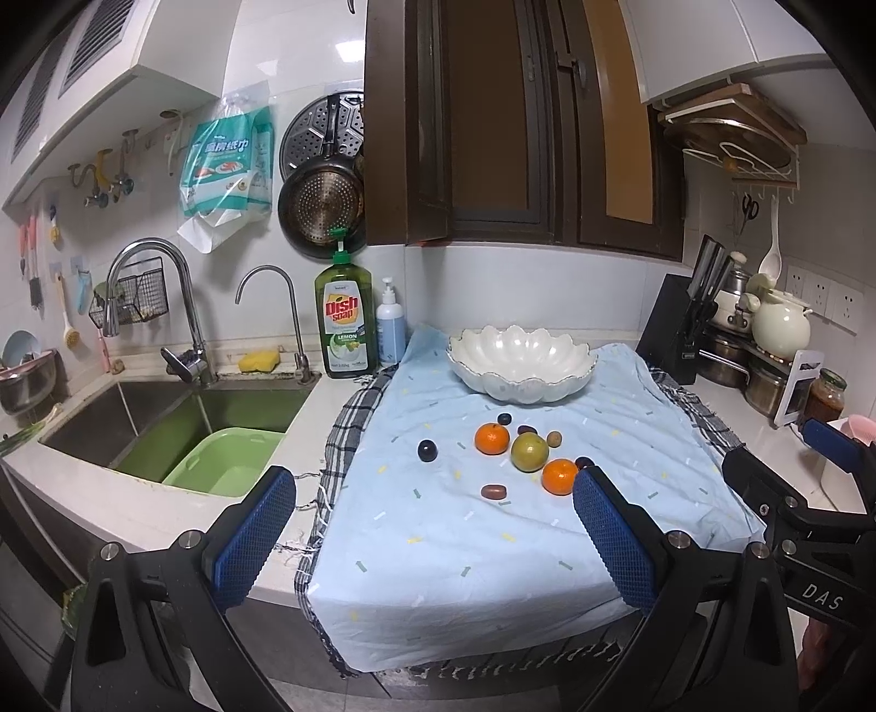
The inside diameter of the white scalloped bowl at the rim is 26.6 centimetres.
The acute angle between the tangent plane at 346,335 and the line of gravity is 1°.
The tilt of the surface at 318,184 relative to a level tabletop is 90°.
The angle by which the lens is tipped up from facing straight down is 69°.
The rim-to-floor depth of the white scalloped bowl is 6.0 centimetres.
